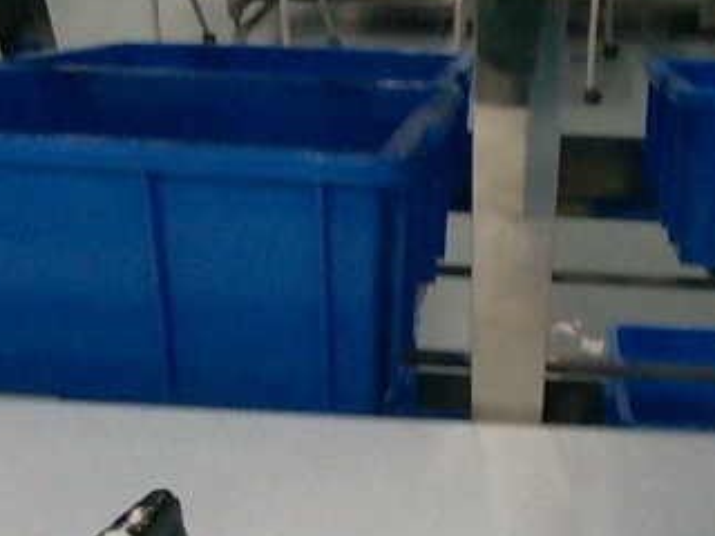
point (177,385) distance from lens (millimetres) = 576
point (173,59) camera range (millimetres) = 1219
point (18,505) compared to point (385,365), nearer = point (18,505)
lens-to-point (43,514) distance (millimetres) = 445
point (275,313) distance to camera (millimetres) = 546
